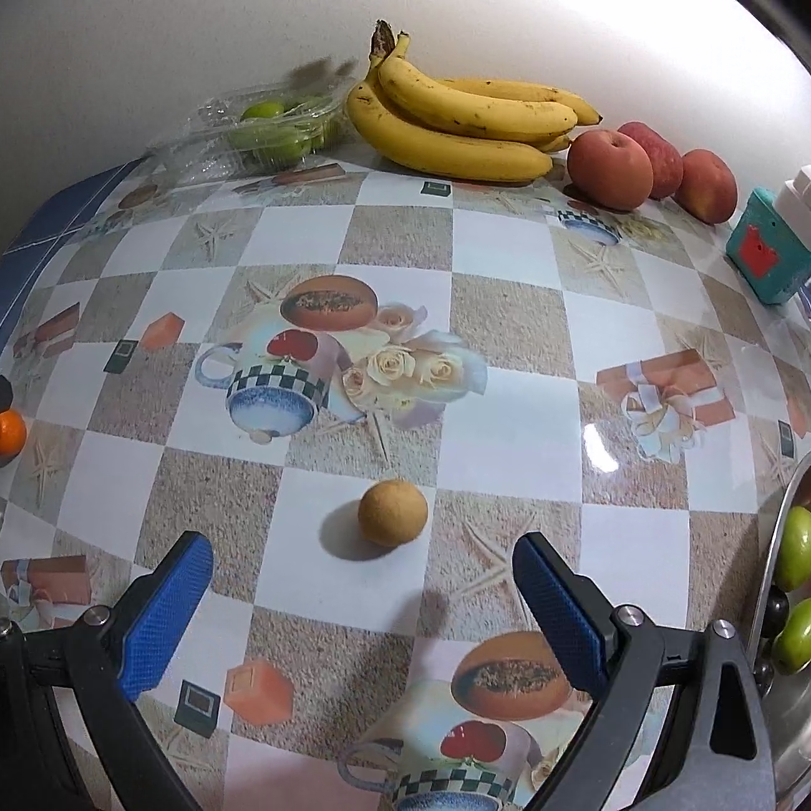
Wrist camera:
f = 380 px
To pick up the small tan fruit at pixel (x=393, y=513), how wide is it across?
(a) 2.6 cm (b) 4.3 cm
a
depth of the small tan fruit at pixel (x=393, y=513)
(a) 13.1 cm (b) 19.3 cm
a
